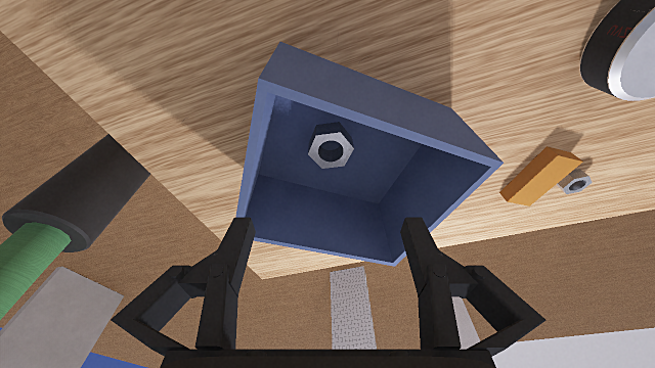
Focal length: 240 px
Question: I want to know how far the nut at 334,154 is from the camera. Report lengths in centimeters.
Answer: 24.2 centimetres

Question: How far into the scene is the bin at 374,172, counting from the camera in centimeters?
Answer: 27.1 centimetres

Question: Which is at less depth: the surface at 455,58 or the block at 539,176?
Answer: The surface at 455,58

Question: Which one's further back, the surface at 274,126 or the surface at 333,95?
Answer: The surface at 274,126

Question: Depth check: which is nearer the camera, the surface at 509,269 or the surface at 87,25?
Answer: The surface at 87,25

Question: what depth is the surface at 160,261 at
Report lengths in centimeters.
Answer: 184.5 centimetres

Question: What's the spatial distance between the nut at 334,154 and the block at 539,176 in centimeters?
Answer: 22.8 centimetres

